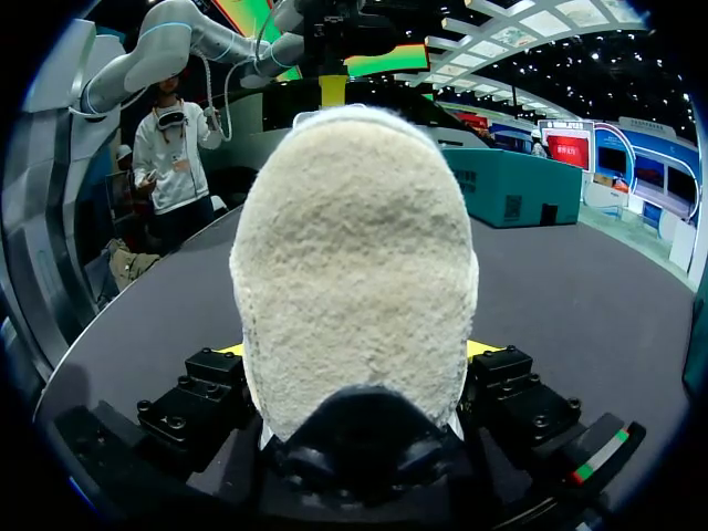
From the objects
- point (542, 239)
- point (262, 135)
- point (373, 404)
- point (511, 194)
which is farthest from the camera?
point (262, 135)

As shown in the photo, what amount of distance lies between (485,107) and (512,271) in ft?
23.335

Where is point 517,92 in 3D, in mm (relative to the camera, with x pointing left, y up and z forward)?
(-4704, 4825, 4505)

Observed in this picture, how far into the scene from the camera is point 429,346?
0.056 meters

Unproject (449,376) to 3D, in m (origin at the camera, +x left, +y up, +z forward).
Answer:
(-0.026, -0.035, 0.057)

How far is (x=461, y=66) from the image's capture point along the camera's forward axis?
4.683 meters

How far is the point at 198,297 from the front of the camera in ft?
0.701

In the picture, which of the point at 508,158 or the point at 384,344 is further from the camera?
the point at 508,158

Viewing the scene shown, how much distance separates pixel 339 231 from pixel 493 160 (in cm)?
40.6

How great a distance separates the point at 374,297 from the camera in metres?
0.055

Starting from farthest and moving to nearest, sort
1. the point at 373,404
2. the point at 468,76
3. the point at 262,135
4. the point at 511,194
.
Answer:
the point at 468,76 → the point at 262,135 → the point at 511,194 → the point at 373,404

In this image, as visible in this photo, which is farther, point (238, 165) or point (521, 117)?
point (521, 117)

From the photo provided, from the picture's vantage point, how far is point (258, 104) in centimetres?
202.2

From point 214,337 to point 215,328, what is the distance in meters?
0.014

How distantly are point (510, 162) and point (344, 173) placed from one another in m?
0.399

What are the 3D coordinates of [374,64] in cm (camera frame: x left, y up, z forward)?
(-38.8, 476.5, 446.7)

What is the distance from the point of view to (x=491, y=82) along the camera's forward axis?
472.2 centimetres

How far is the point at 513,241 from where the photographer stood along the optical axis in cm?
30.7

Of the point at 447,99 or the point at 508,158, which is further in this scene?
the point at 447,99

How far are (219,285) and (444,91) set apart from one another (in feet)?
22.287

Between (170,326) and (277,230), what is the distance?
0.681ft

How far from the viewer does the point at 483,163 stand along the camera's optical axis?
37.0 centimetres

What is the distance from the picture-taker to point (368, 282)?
5.5 cm
